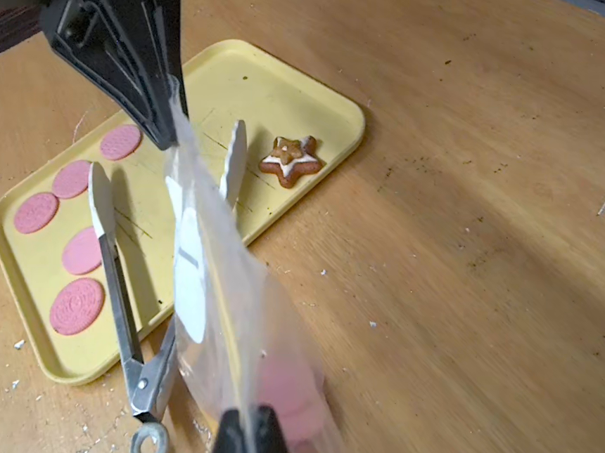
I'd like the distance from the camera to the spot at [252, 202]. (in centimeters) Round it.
38 centimeters

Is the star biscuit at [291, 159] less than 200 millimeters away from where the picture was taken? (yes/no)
No

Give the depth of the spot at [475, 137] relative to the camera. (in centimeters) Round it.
38 centimeters

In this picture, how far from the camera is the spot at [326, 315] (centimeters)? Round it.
32 centimeters

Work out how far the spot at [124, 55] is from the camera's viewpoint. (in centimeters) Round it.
18 centimeters

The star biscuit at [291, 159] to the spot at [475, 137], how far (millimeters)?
141 millimeters

